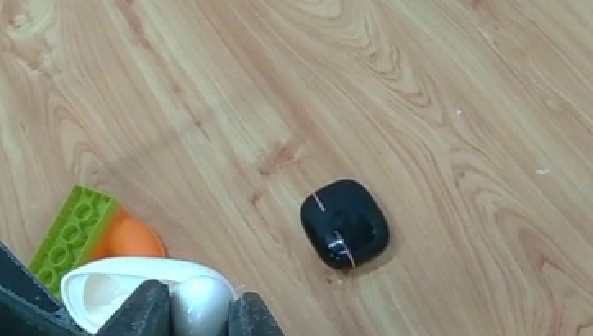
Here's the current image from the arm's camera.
camera to the surface at (449, 263) longer than camera to the surface at (213, 300)?
Yes
Along the viewing direction, how far away is the surface at (536, 271)? A rough figure will do.
400 millimeters
what depth is the surface at (30, 120) at
A rough figure will do.
526 millimeters
Say whether the surface at (323, 300) is located less than 600 millimeters from the camera that shot this.
Yes
